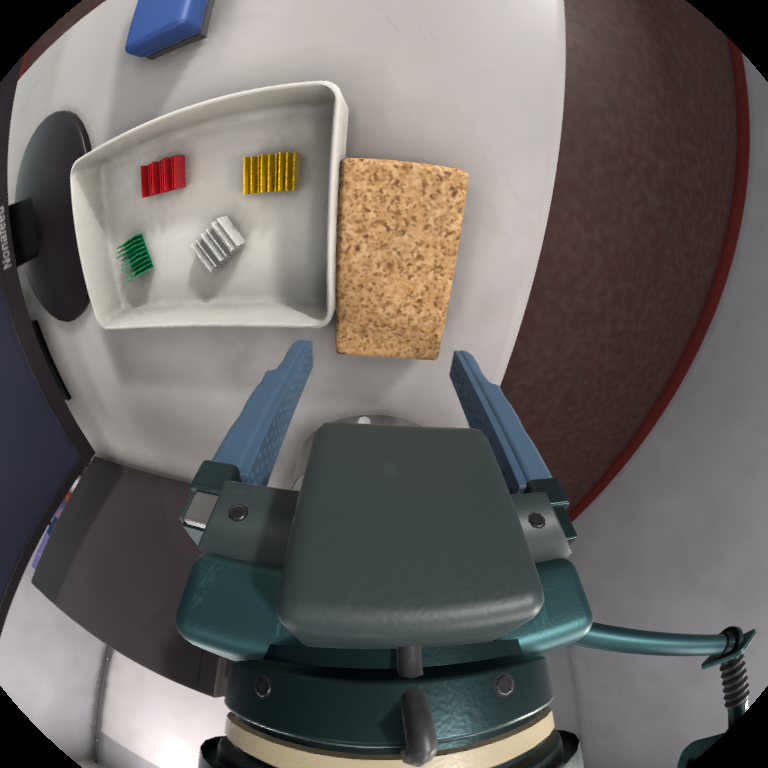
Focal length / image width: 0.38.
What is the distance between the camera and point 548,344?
1.04 metres

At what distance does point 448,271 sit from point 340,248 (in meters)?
0.06

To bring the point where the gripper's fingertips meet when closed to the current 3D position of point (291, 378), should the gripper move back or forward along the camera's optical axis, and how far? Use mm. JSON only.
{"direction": "back", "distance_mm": 44}

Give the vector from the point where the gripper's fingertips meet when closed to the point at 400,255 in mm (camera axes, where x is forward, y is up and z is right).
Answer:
(-31, 49, 9)

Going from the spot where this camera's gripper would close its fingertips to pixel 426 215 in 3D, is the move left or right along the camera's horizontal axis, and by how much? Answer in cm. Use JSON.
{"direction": "right", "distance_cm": 2.1}

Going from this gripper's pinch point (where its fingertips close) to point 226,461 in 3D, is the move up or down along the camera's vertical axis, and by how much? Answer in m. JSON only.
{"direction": "down", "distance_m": 0.038}

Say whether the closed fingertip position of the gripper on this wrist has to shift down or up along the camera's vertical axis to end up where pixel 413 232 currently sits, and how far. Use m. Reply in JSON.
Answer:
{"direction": "up", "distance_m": 0.059}

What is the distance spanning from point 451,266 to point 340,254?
57mm

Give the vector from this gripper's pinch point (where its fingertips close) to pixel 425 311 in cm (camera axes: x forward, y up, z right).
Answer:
(-1.3, 2.4, 2.3)

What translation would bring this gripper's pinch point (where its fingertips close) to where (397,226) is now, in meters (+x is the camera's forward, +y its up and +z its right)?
(-0.040, 0.061, 0.007)

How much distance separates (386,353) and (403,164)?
0.10 m

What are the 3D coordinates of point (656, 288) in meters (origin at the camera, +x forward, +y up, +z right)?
(0.846, 0.418, 1.192)

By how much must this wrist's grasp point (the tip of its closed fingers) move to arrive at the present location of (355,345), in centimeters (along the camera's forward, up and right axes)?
(0.0, 0.7, -1.6)

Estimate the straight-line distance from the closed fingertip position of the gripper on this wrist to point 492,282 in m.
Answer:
0.09

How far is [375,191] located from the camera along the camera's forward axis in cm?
11.7

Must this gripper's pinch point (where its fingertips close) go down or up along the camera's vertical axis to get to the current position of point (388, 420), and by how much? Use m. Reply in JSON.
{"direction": "down", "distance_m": 0.044}

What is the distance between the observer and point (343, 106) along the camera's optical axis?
0.09 m

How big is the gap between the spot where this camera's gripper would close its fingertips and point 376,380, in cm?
5.3

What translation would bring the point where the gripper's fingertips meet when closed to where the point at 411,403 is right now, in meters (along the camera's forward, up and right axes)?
(0.065, -0.030, 0.023)

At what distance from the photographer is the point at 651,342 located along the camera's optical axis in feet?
3.30
